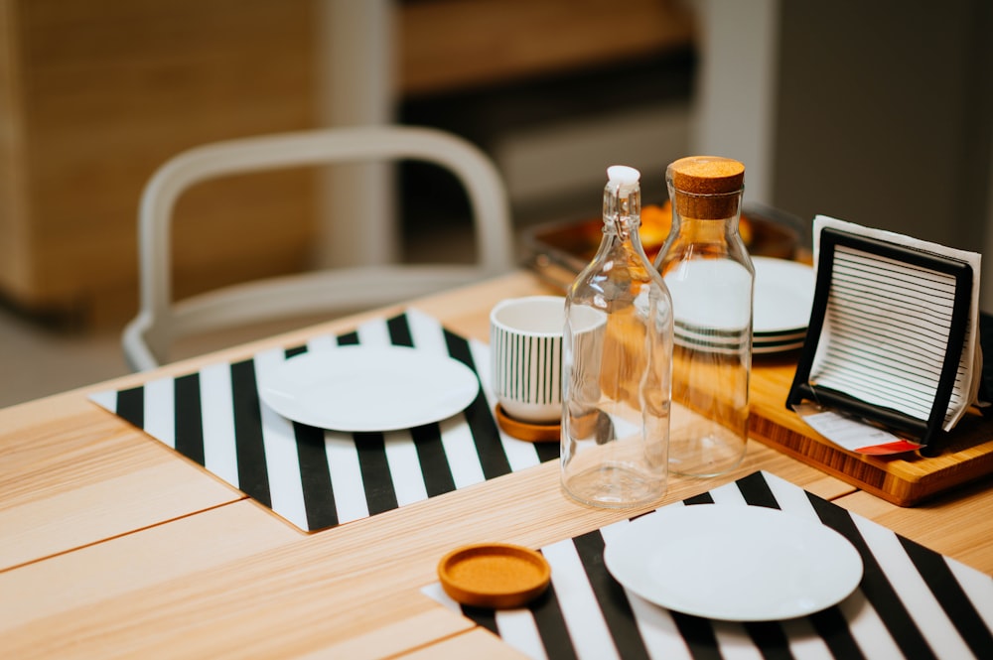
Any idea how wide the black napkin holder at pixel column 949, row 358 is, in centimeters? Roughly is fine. Roughly 14 centimeters.
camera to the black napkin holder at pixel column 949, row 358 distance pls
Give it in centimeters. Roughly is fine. Roughly 148 centimeters.
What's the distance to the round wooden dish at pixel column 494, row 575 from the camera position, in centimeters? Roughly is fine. Roughly 136 centimeters.
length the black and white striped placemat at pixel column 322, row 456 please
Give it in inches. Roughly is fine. Roughly 16 inches.
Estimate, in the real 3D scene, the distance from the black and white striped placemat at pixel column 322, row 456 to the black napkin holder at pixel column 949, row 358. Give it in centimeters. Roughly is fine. Roughly 54 centimeters.
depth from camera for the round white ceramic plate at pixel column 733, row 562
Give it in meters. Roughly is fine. Roughly 1.37 meters.
